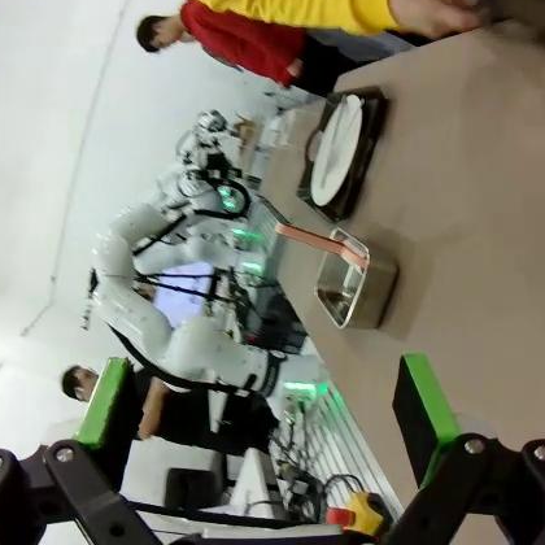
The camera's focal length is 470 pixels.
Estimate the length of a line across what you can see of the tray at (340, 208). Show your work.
True size ≈ 28.9 cm
Opposite edges: (318, 211), (361, 89)
Apparent size = √((361 − 318)² + (211 − 89)²) = 129 px
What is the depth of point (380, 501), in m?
0.762
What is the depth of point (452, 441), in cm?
9.6
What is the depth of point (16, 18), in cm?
363.3
